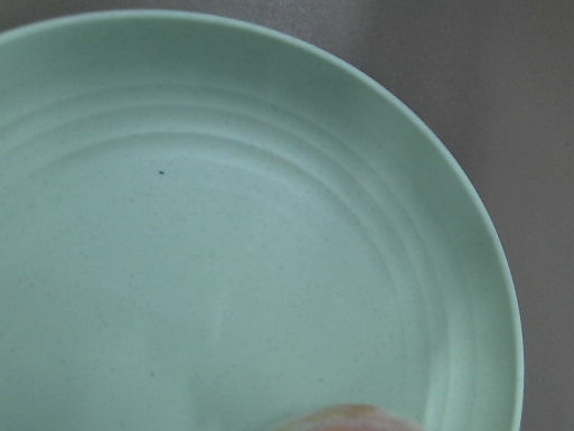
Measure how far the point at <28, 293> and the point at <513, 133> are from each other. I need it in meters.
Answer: Roughly 0.190 meters
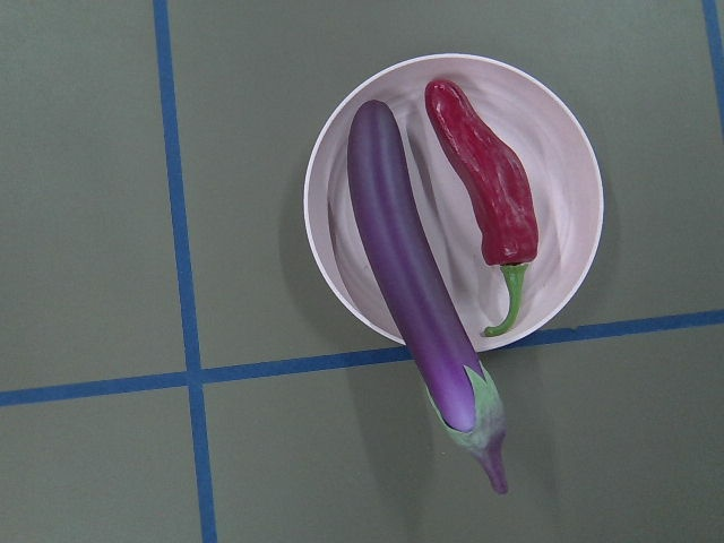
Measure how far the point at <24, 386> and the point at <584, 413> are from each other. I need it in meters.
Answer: Roughly 0.393 meters
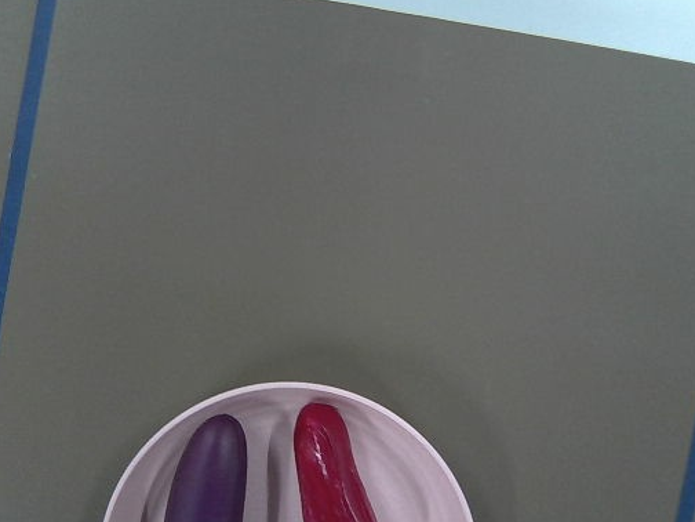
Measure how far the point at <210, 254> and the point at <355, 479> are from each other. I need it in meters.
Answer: Roughly 0.145 meters
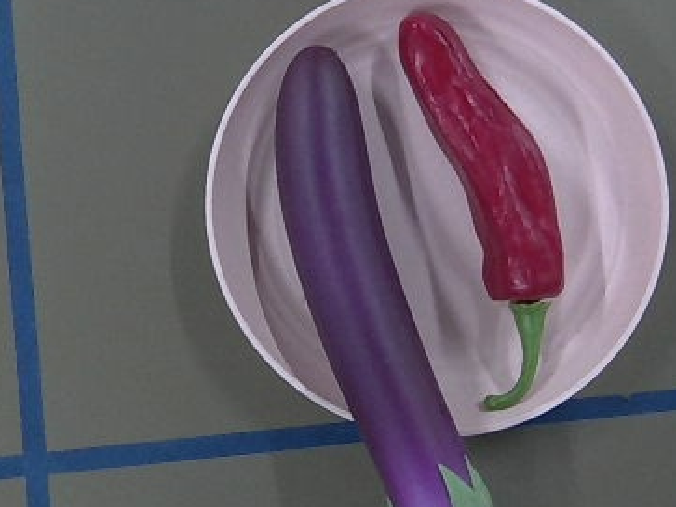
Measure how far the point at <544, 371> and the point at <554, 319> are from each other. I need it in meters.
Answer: Roughly 0.024 meters
